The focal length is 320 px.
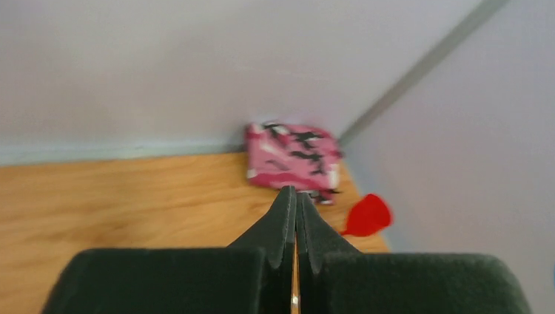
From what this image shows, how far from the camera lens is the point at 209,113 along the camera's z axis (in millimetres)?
666

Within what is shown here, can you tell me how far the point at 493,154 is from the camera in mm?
723

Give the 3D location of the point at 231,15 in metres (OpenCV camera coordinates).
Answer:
(-0.068, -0.213, 0.486)

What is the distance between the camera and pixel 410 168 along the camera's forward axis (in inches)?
35.25

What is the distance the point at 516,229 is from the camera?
692 mm

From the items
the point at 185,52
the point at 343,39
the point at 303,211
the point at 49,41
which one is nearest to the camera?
the point at 303,211

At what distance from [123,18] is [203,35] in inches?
4.43

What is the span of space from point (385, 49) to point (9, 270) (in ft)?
2.506

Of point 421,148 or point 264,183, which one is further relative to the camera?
point 421,148

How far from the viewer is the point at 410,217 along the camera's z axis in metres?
0.901

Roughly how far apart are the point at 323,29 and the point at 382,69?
246 mm

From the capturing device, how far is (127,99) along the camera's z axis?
1.814ft

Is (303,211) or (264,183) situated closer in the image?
(303,211)

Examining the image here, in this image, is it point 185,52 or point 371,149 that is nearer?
point 185,52

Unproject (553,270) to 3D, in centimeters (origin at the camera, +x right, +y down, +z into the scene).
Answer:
(59.1, 24.4, 64.0)

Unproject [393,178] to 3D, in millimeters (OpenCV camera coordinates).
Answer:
(349, 64, 941)

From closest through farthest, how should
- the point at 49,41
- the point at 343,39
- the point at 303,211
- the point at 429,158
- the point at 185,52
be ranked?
the point at 303,211
the point at 49,41
the point at 185,52
the point at 343,39
the point at 429,158

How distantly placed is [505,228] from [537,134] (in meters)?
0.226

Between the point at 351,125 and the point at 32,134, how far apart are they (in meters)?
0.751

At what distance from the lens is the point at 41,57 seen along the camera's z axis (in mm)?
439

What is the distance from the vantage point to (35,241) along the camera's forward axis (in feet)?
1.614

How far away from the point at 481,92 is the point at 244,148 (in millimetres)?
598

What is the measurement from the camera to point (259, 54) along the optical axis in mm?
574
